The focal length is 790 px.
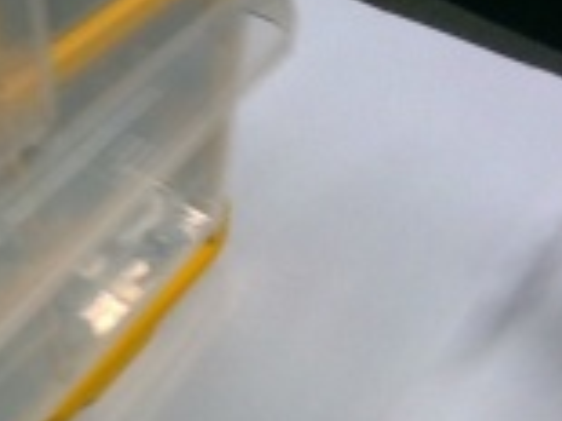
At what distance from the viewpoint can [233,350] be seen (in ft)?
1.46

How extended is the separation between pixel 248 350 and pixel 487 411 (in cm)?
13.1

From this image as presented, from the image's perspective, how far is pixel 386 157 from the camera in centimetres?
56.4

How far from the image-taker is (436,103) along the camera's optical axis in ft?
2.00

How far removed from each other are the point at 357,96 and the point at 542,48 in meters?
1.05

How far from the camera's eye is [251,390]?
0.43 m

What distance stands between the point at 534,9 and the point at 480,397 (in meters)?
1.21

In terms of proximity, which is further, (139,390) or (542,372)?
(542,372)

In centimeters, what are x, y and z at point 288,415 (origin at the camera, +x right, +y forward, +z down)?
(0.2, 42.3, 10.8)

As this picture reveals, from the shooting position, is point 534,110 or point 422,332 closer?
point 422,332

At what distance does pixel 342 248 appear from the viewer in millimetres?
505

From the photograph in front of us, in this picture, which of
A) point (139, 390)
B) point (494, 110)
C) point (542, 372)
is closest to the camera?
point (139, 390)

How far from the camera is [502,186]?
557 mm

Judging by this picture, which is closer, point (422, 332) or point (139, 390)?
point (139, 390)

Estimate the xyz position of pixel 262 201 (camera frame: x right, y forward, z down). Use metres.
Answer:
(-0.014, 0.526, -0.006)

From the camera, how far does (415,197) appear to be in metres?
0.54

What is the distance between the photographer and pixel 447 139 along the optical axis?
584mm

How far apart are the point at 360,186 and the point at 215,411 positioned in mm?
196

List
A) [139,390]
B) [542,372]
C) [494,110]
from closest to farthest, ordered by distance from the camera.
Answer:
[139,390] < [542,372] < [494,110]

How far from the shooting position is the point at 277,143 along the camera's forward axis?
0.56m

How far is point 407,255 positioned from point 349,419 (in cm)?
12.2

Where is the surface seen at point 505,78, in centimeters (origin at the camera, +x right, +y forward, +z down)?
(16.9, 63.7, -10.2)

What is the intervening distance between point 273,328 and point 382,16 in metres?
0.33
